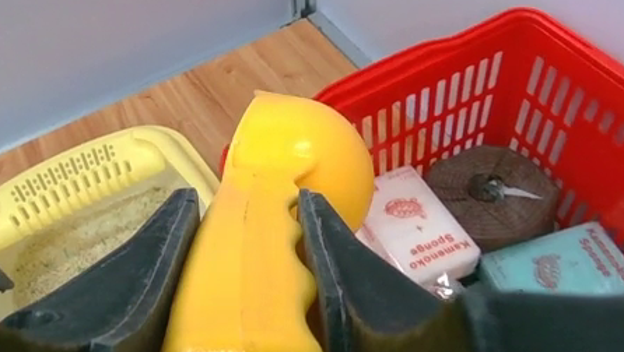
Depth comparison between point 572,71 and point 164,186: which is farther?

Point 164,186

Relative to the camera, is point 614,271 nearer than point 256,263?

No

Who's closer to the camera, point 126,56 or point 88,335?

Point 88,335

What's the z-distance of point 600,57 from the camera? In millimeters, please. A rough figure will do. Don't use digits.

Five hundred millimetres

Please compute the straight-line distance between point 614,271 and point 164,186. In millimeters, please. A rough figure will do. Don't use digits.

Four hundred seventy-nine millimetres

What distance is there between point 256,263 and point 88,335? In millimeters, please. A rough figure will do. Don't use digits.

Forty-two millimetres

